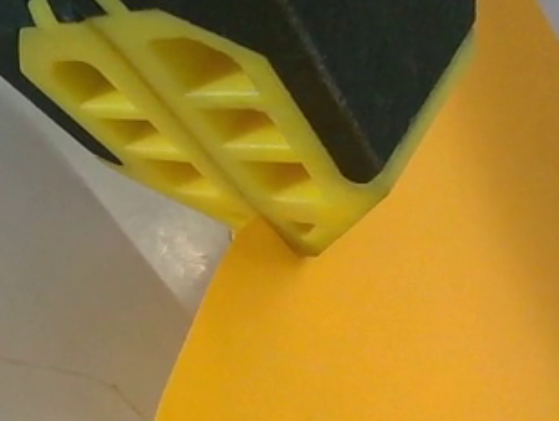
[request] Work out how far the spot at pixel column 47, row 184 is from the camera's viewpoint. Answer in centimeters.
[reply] 14.7
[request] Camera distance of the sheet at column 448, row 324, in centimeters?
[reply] 16.2
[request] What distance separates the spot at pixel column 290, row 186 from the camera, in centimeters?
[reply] 9.6
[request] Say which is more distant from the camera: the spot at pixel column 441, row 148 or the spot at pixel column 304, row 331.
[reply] spot at pixel column 441, row 148
